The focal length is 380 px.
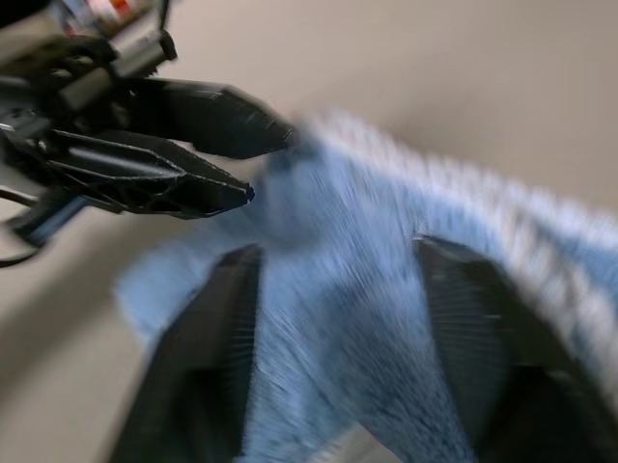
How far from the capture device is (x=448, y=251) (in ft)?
0.280

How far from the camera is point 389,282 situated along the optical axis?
4.34 inches

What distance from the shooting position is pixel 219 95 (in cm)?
14.3

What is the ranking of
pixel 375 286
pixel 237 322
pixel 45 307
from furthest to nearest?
pixel 45 307, pixel 375 286, pixel 237 322

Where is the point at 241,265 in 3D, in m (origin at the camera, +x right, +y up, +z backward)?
(-0.014, -0.008, -0.085)

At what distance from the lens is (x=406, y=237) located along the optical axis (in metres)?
0.117

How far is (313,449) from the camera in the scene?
0.095 metres

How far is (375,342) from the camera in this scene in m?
0.102

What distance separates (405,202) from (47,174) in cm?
12.6

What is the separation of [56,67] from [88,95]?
0.012 metres

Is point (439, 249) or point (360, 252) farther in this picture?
point (360, 252)

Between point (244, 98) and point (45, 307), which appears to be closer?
point (244, 98)

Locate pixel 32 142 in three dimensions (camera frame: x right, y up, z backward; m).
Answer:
(-0.091, 0.030, -0.125)

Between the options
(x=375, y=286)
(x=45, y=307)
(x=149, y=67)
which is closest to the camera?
(x=375, y=286)

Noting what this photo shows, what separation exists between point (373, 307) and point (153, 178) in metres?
0.077

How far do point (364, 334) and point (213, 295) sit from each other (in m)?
0.049

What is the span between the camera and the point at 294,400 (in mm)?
102

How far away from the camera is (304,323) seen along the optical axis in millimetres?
114

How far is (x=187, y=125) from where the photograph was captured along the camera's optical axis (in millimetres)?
161

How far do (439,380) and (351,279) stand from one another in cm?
3.9

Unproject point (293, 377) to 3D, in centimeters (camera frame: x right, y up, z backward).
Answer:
(-0.3, -4.0, -10.5)

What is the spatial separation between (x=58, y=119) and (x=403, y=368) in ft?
0.433
